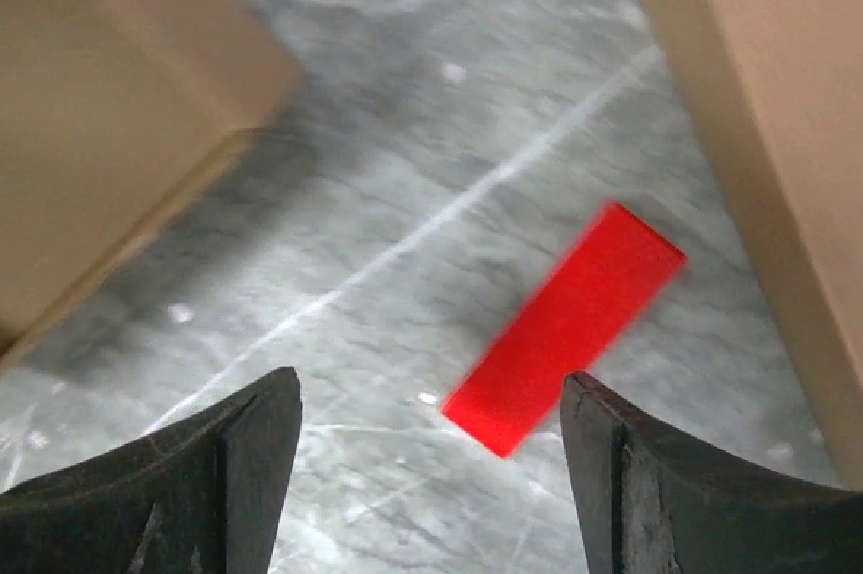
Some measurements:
Prompt: Drag the cardboard at pixel (786, 53) horizontally toward the nearest side edge of the frame. Which of its sides is at the back, left or right?
Response: left

Prompt: If this photo were flipped top-to-bottom, on which side of centre would the red rectangular block at pixel (621, 262) be: right or left?
Response: right

